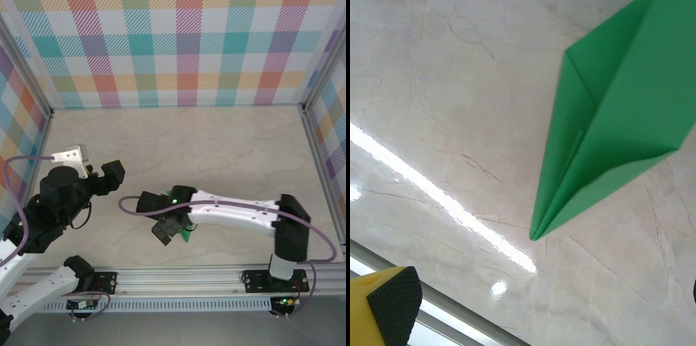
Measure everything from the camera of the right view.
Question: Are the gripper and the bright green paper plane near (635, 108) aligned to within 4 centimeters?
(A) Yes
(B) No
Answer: (B)

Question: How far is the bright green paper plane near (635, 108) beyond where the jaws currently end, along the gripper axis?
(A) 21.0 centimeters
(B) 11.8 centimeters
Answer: (B)

